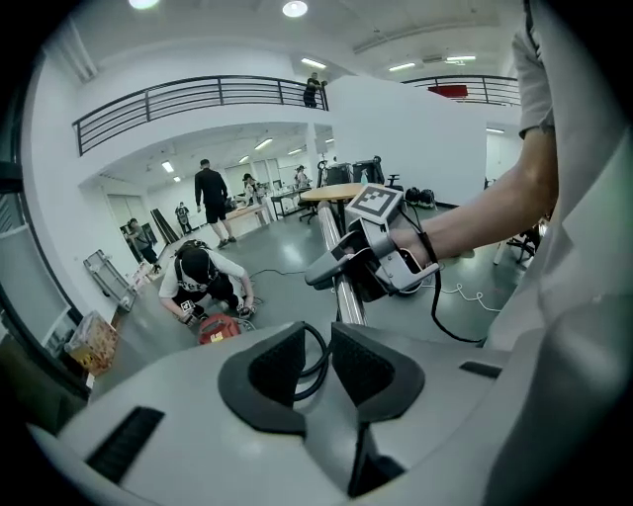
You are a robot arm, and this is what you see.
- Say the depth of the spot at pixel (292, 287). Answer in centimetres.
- 153.5 cm
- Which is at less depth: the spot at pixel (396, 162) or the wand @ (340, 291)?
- the wand @ (340, 291)
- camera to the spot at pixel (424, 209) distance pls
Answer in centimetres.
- 293.6 cm
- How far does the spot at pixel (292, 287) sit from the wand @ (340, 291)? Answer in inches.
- 54.6 in
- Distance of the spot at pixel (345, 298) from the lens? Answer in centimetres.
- 20.7 cm
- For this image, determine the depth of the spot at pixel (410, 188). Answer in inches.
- 125.9 in
